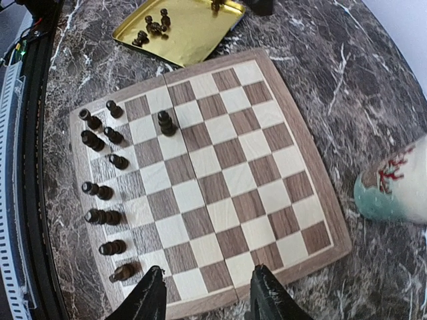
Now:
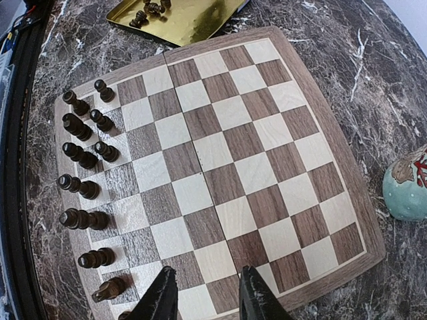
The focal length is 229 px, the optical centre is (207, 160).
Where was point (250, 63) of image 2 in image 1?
[237, 85]
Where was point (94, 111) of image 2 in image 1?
[107, 128]
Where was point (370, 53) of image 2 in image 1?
[351, 67]
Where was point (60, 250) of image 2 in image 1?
[77, 243]
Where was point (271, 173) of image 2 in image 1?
[252, 179]
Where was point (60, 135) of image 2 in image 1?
[76, 145]
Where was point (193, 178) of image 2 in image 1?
[189, 183]
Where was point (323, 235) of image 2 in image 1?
[295, 230]
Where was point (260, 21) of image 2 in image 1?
[250, 40]
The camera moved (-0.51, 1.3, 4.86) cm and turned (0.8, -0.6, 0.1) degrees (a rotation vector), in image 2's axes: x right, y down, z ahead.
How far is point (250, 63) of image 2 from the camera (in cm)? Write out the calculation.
Same point in image 1: (237, 85)
Lens distortion: too large to triangulate
Depth by eye ~ 22.4 cm
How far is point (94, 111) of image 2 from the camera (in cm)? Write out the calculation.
Same point in image 1: (107, 128)
Lens distortion: too large to triangulate
Depth by eye ~ 18.9 cm
